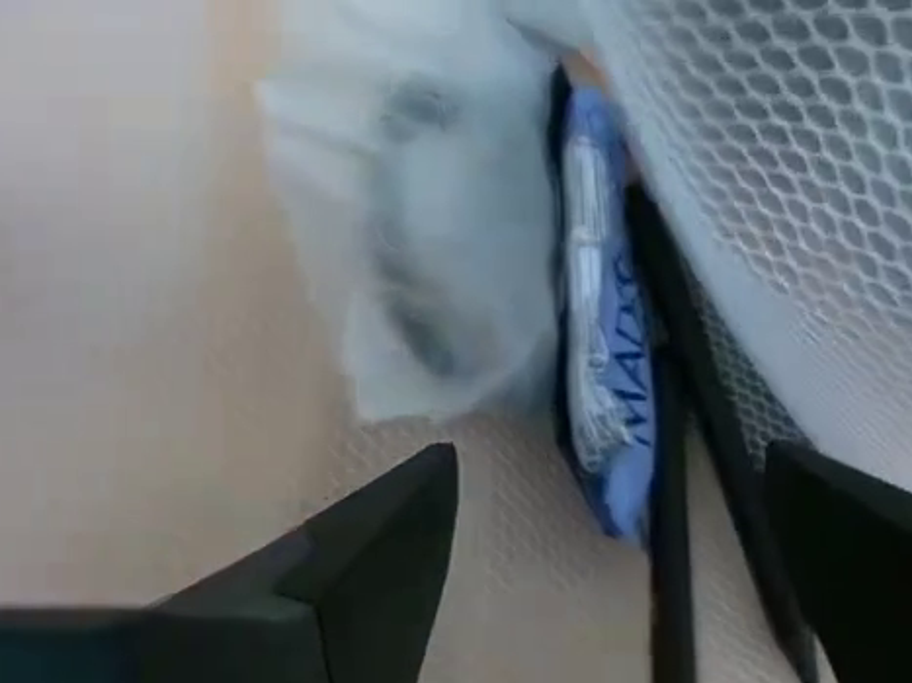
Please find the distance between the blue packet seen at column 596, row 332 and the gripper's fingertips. 32 mm
